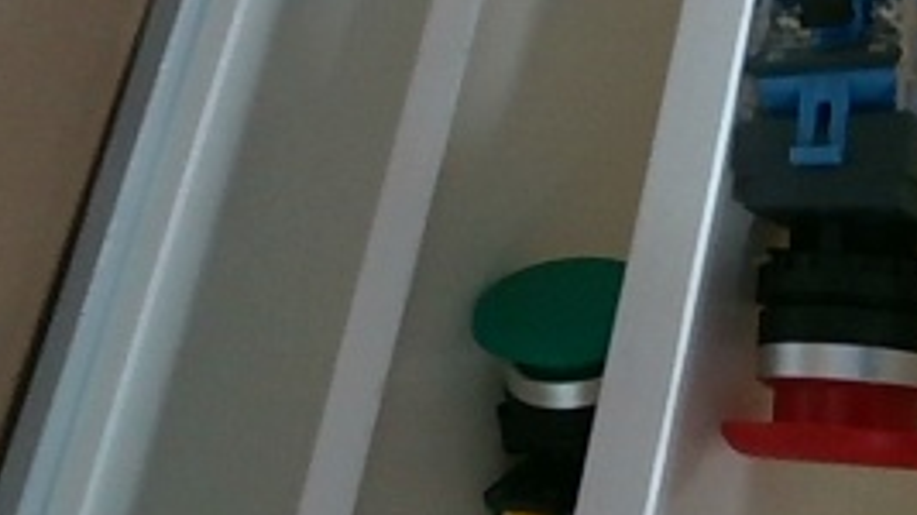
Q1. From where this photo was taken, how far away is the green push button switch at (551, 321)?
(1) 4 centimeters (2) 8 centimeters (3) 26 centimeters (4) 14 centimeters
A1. 3

